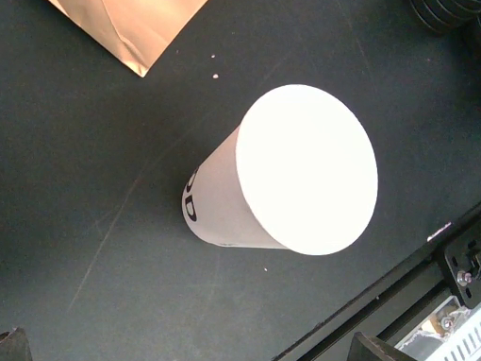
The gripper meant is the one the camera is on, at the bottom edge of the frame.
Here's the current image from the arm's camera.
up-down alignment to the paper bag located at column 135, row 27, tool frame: Up: 8 cm
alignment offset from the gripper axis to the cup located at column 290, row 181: Right: 5 cm and up: 1 cm
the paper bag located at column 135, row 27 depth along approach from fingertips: 19 cm
